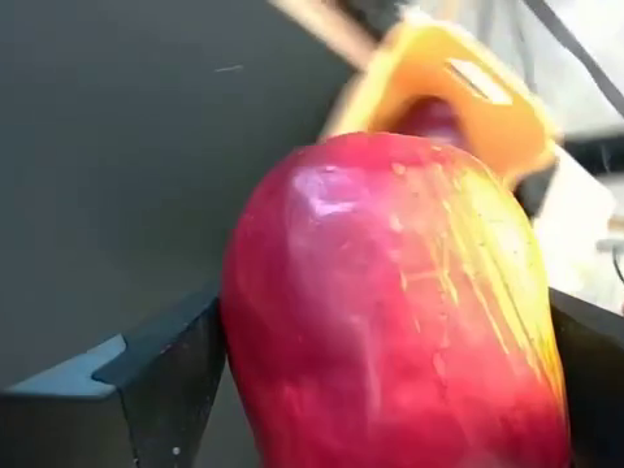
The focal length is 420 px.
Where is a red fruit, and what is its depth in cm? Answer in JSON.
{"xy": [386, 307], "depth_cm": 7.1}
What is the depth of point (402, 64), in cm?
27.7
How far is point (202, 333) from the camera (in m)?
0.09
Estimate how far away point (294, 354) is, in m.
0.07
